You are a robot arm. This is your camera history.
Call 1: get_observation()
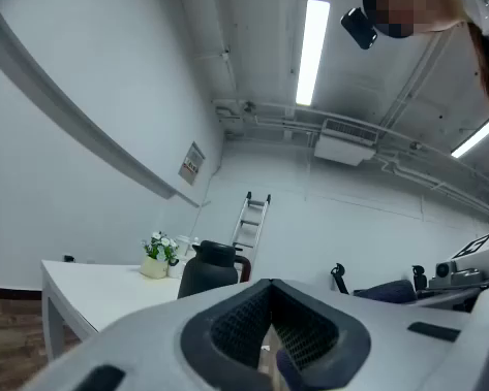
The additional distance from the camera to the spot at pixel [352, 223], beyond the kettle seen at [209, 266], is 1.99 metres.
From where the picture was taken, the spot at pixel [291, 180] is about 2.83 metres away.
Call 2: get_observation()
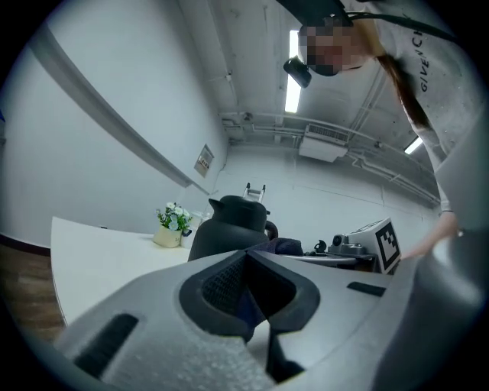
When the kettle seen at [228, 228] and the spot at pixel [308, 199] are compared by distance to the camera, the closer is the kettle seen at [228, 228].
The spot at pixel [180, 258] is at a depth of 0.36 metres.
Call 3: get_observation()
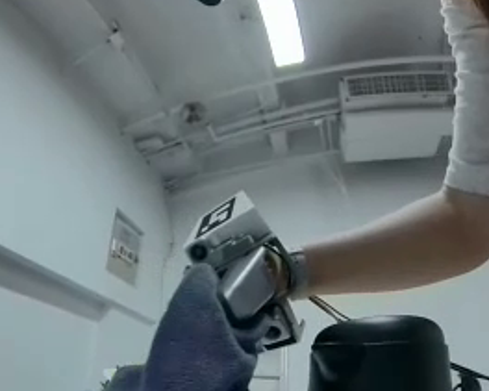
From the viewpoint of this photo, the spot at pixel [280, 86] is 2.74 metres away.
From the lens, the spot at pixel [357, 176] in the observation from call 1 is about 2.62 metres away.
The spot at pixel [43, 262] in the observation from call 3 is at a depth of 1.28 metres.
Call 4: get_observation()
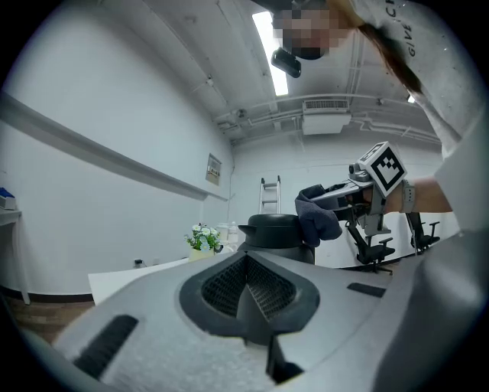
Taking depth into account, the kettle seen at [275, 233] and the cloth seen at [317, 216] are 0.06 metres apart.
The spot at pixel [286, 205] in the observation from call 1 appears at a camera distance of 2.66 metres.
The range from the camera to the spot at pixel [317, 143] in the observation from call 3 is 3.27 metres.
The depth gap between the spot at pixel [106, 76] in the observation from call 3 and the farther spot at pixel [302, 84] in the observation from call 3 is 0.44 metres.
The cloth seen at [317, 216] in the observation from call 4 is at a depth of 0.15 metres.
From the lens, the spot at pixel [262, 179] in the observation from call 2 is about 2.68 metres away.
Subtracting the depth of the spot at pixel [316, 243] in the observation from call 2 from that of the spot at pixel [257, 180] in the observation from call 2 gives 0.65 metres.
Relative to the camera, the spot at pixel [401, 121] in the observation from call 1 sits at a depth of 1.76 metres.
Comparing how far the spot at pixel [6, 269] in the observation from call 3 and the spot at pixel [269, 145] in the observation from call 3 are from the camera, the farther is the spot at pixel [269, 145] in the observation from call 3.
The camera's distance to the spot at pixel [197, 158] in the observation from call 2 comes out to 2.01 metres.
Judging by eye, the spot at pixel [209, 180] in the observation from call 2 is 2.52 metres from the camera.
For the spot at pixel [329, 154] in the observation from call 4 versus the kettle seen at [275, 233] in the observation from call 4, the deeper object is the spot at pixel [329, 154] in the observation from call 4.
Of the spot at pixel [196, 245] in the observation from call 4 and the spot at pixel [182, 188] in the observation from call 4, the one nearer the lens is the spot at pixel [196, 245] in the observation from call 4.
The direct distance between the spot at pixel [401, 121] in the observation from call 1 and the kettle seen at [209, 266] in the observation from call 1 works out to 3.43 metres.
